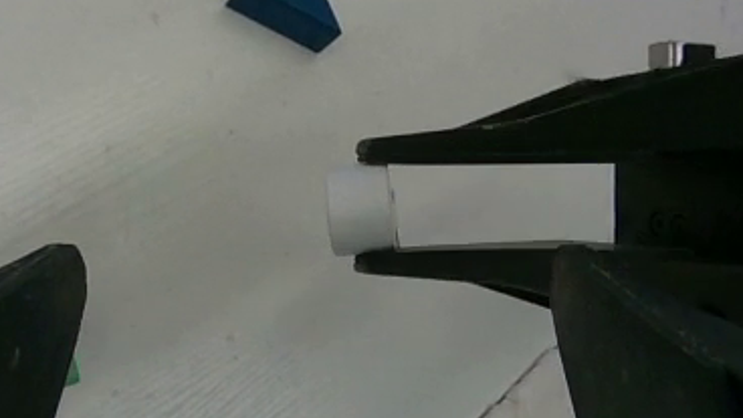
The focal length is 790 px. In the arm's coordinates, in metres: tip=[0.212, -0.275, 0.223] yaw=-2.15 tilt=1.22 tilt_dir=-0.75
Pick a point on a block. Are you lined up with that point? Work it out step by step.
Block: pixel (287, 3)
Going straight down, the gripper lands at: (98, 380)
Offset right in the picture ≈ 0.066 m
Offset up in the picture ≈ 0.183 m
Picture right, in the arm's axes = (cos(yaw), sin(yaw)) = (cos(-2.15), sin(-2.15)) = (-0.547, -0.837)
Picture up, in the arm's axes = (-sin(yaw), cos(yaw)) = (0.837, -0.547)
Move = offset right * picture right + offset up * picture up = 0.066 * (-0.547, -0.837) + 0.183 * (0.837, -0.547) = (0.117, -0.155) m
New position = tip + move = (0.212, -0.275) + (0.117, -0.155) = (0.329, -0.430) m
Length of the move = sqrt(0.117^2 + (-0.155)^2) = 0.194 m
Lined up (within 0.02 m)? 0.194 >= 0.02, so no
